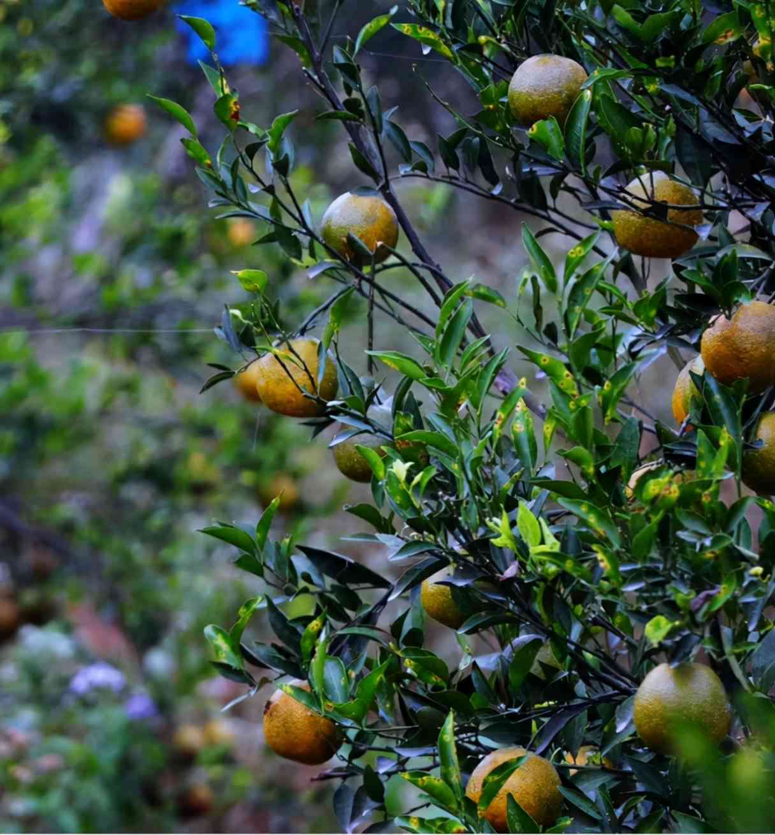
[request] Does the ripe orange on branch at x=654, y=227 lie beyond 200 cm of the camera?
(A) No (B) Yes
[reply] (A) No
[request] In this picture, how far from the camera is the fruit with rough skin at x=680, y=705?
(A) 185.0 cm (B) 100.9 cm
[reply] (B) 100.9 cm
[request] Please estimate how far the surface at x=586, y=27 lies from the fruit with rough skin at x=680, y=705.
(A) 52.2 cm (B) 25.3 cm
[reply] (A) 52.2 cm
[request] What's nearer the camera in this picture, the surface at x=716, y=463 or the surface at x=547, y=81?
(A) the surface at x=716, y=463 (B) the surface at x=547, y=81
[reply] (A) the surface at x=716, y=463
[request] Need depth of the surface at x=586, y=27 from the camera.
(A) 24.0 cm (B) 41.3 cm (C) 121.6 cm (D) 70.8 cm
[reply] (C) 121.6 cm
[request] Let me know whether the surface at x=250, y=341 is farther from the camera than 240 cm.
(A) Yes (B) No
[reply] (B) No
